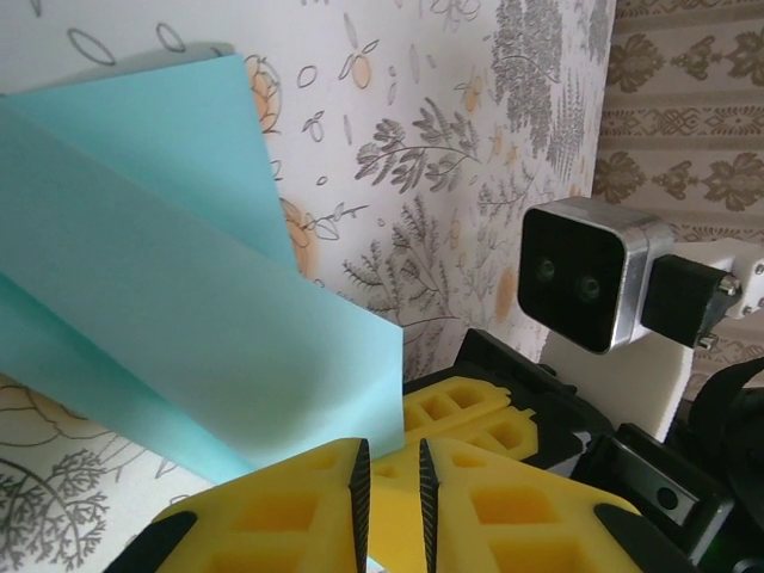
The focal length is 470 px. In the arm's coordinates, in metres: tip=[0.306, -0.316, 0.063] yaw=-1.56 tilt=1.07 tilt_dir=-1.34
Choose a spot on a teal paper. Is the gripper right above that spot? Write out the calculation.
Teal paper: pixel (269, 358)
Where the gripper would land: (291, 423)
Offset right in the picture ≈ -0.004 m
Offset up in the picture ≈ 0.017 m
Picture right, in the arm's axes = (cos(yaw), sin(yaw)) = (cos(-1.56), sin(-1.56)) = (0.011, -1.000)
Picture up, in the arm's axes = (-sin(yaw), cos(yaw)) = (1.000, 0.011)
Move = offset right × picture right + offset up × picture up = -0.004 × (0.011, -1.000) + 0.017 × (1.000, 0.011) = (0.017, 0.004) m
New position = tip + move = (0.306, -0.316) + (0.017, 0.004) = (0.323, -0.312) m
Length of the move = √(0.017² + 0.004²) = 0.017 m
Lined up (within 0.02 m)? 0.017 < 0.02, so yes
